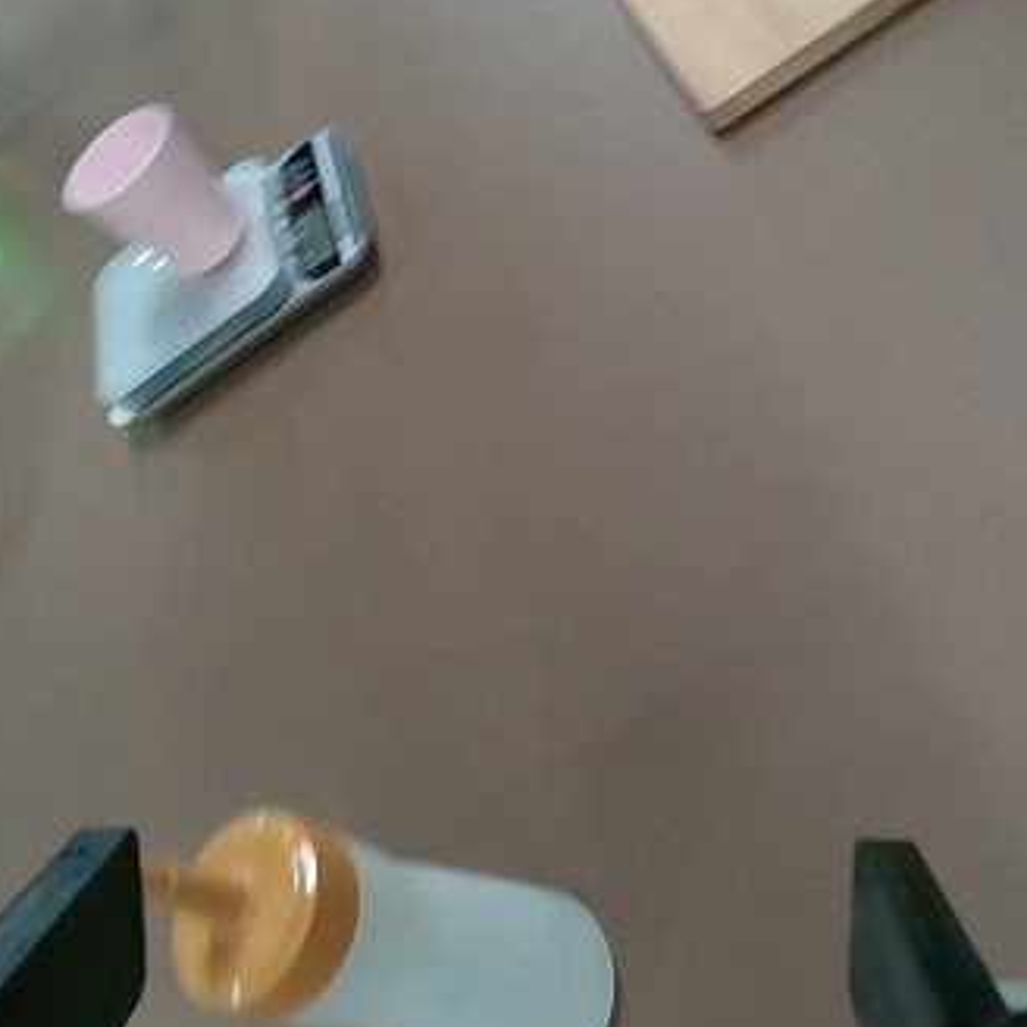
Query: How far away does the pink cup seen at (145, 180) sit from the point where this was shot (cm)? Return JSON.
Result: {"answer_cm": 69}
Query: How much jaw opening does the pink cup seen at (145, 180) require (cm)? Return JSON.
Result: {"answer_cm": 7}
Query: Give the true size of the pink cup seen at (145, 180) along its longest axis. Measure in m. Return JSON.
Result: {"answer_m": 0.10}
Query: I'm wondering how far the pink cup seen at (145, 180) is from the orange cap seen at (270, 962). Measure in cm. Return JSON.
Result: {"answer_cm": 49}
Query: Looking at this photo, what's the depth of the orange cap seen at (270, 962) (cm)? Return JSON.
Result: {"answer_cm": 32}
